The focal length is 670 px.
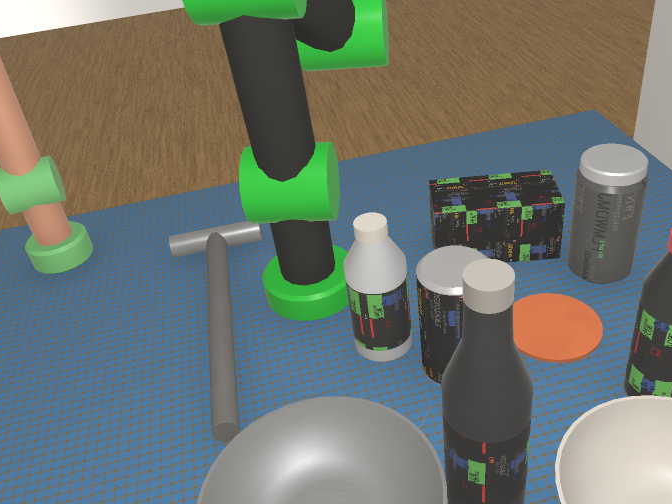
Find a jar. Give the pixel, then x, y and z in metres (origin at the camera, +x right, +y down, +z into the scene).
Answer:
(607,212), at (0.267, -0.039, 0.641)

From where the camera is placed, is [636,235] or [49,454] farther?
[636,235]

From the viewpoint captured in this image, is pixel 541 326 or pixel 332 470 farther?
pixel 541 326

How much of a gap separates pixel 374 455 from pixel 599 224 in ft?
1.049

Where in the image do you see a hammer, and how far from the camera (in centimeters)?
[219, 317], 69.8 centimeters

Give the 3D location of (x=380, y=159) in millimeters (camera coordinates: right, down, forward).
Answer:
(66, -136, 975)

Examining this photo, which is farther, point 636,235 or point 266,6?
point 636,235

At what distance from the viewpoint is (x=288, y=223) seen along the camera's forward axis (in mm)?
661

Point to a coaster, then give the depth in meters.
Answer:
[555, 328], 0.652 meters

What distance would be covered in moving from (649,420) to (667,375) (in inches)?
1.84

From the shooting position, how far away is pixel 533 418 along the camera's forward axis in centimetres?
57.5

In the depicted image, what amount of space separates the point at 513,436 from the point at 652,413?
6.18 inches

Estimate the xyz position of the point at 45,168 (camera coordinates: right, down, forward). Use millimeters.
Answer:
(-333, -96, 784)

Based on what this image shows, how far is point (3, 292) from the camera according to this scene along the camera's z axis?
2.710 ft

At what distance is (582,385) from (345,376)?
22.0 centimetres

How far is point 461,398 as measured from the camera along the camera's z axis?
1.370 ft

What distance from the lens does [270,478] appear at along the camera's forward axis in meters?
0.550

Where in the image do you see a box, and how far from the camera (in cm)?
(499,215), 71.1 cm

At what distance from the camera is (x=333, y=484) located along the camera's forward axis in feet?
1.789

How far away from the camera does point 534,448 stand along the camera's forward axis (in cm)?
55.1

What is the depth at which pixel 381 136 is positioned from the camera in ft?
9.190
